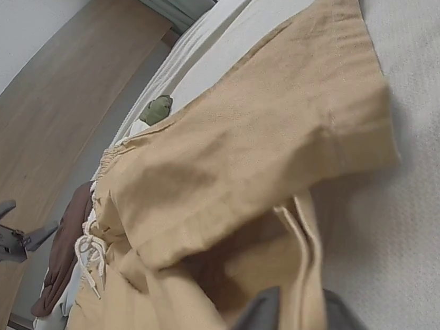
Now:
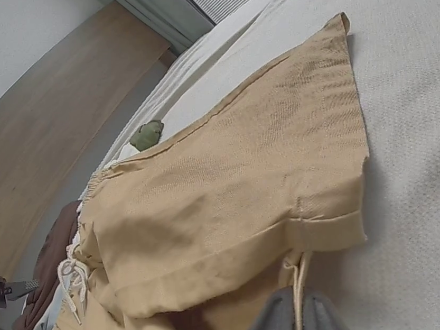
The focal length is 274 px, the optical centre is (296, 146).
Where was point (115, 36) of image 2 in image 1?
[117, 19]
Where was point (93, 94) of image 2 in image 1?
[98, 78]
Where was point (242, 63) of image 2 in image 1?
[250, 31]
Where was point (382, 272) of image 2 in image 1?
[412, 198]
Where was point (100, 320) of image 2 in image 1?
[120, 290]
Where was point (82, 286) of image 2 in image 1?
[100, 260]
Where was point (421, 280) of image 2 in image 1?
out of view
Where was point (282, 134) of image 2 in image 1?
[301, 81]
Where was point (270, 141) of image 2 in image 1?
[290, 89]
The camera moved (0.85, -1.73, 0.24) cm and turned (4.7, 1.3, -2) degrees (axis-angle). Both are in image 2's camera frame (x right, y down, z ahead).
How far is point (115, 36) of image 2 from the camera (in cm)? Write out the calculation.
Same point in image 1: (117, 19)
Lens distortion: too large to triangulate
Depth by eye ≈ 109.9 cm
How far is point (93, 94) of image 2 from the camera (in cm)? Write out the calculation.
Same point in image 1: (98, 78)
Lens distortion: too large to triangulate
Depth by eye ≈ 96.7 cm
